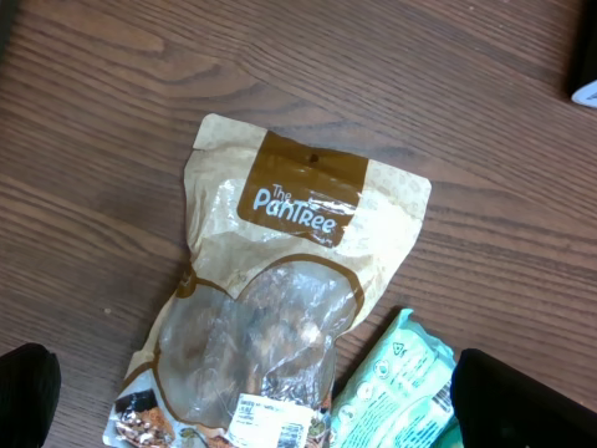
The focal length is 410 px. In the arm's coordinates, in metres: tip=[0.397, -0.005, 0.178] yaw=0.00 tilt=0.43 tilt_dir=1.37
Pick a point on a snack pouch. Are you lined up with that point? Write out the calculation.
Snack pouch: at (305, 213)
Where the gripper would land: (224, 272)
Offset right in the image ≈ 0.049 m
Offset up in the image ≈ 0.035 m
Image right, in the arm's axes = (cos(yaw), sin(yaw)) = (cos(0.00), sin(0.00)) = (1.000, 0.000)
Image up, in the arm's axes = (-sin(yaw), cos(yaw)) = (0.000, 1.000)
Move = offset right * image right + offset up * image up = 0.049 * (1.000, 0.000) + 0.035 * (0.000, 1.000) = (0.049, 0.035) m
New position = tip + move = (0.397, -0.005) + (0.049, 0.035) = (0.446, 0.030) m
Length of the move = sqrt(0.049^2 + 0.035^2) = 0.060 m
Lined up (within 0.02 m)? 0.060 >= 0.02, so no
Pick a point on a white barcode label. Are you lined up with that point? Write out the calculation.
White barcode label: at (269, 423)
Where the gripper would land: (224, 272)
Offset right in the image ≈ 0.028 m
Offset up in the image ≈ -0.095 m
Image right, in the arm's axes = (cos(yaw), sin(yaw)) = (cos(0.00), sin(0.00)) = (1.000, 0.000)
Image up, in the arm's axes = (-sin(yaw), cos(yaw)) = (0.000, 1.000)
Move = offset right * image right + offset up * image up = 0.028 * (1.000, 0.000) + (-0.095) * (0.000, 1.000) = (0.028, -0.095) m
New position = tip + move = (0.397, -0.005) + (0.028, -0.095) = (0.425, -0.100) m
Length of the move = sqrt(0.028^2 + (-0.095)^2) = 0.099 m
Lined up (within 0.02 m)? 0.099 >= 0.02, so no
